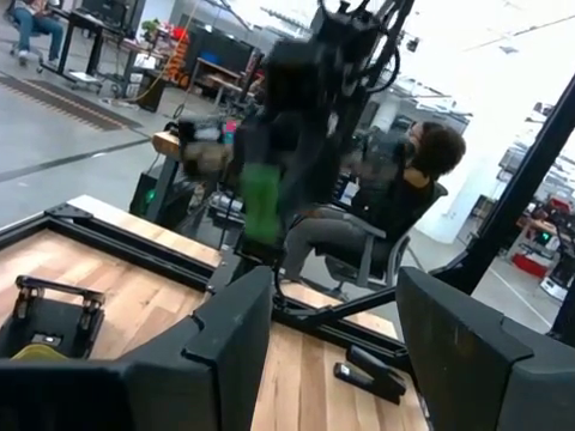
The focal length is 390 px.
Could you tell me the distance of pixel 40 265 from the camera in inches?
24.13

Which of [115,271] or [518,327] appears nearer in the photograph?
[518,327]

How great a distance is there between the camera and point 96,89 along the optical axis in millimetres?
5301

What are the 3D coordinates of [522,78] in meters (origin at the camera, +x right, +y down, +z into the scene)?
(2.826, -1.648, 4.500)

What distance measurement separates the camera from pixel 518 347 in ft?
0.200

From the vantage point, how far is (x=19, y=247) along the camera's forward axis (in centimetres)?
63.2

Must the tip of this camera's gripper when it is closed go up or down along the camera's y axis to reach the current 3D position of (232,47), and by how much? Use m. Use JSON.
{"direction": "up", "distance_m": 2.144}

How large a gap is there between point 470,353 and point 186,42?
5.526 meters

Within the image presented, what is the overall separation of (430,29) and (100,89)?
14.267ft

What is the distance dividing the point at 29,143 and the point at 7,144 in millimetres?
176

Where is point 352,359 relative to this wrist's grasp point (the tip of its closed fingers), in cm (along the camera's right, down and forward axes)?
(9.6, 22.6, 54.4)

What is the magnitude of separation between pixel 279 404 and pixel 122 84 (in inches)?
215.43

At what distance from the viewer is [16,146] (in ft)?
10.051

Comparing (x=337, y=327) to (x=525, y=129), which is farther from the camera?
(x=525, y=129)

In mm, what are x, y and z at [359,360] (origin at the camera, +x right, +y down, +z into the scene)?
(123, 247, 649)

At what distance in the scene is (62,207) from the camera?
75.4 cm

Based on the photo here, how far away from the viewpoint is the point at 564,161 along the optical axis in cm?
463.2

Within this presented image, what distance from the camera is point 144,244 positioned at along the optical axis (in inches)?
29.78

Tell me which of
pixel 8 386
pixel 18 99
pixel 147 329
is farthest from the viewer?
pixel 18 99

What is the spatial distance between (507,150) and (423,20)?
1.917 m

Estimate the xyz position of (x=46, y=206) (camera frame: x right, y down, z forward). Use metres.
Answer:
(-1.493, -0.056, 2.456)

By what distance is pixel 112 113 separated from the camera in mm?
5013

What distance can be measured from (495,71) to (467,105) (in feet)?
1.623

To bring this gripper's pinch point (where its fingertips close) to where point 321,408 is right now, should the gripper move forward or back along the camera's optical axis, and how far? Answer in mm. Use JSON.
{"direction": "forward", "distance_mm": 456}

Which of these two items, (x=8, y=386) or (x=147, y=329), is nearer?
(x=8, y=386)

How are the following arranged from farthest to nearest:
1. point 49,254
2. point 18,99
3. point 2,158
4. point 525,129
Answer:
point 525,129
point 18,99
point 2,158
point 49,254

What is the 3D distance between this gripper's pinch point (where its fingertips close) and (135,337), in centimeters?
52.3
